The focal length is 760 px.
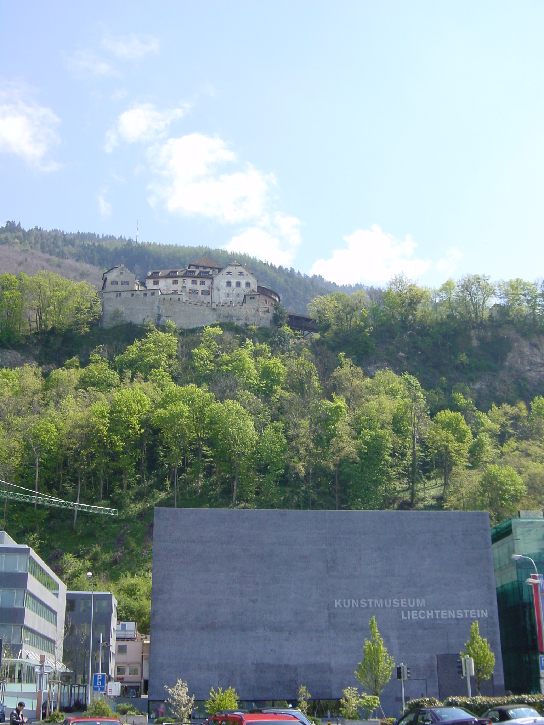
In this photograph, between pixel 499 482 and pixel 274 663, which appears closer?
pixel 274 663

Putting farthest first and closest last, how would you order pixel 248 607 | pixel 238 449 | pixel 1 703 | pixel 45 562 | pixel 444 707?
pixel 238 449, pixel 45 562, pixel 248 607, pixel 1 703, pixel 444 707

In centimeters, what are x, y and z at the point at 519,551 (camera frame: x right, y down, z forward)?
(1502, 1148, 4634)

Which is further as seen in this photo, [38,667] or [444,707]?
[38,667]

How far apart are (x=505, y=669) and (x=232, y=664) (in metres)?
17.9

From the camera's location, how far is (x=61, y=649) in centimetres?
6191

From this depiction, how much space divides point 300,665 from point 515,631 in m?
13.9

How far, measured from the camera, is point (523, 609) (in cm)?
4588

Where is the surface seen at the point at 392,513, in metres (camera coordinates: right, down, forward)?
(7.38, 9.22, 46.75)

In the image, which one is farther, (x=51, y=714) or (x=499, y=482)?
(x=499, y=482)

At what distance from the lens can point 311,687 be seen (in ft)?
141

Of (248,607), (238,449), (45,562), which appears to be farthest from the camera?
(238,449)

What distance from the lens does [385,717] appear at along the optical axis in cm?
4084

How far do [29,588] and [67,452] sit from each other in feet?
95.6

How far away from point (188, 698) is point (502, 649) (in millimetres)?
21492

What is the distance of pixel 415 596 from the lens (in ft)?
149

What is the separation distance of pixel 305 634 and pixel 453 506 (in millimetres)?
35361

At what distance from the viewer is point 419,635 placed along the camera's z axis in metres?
44.7

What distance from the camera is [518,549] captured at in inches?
1827

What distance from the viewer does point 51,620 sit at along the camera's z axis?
58.5 metres

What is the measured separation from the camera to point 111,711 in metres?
32.7

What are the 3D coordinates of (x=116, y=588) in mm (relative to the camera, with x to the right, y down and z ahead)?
(-13731, 19963, 67562)

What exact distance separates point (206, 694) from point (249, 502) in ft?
118
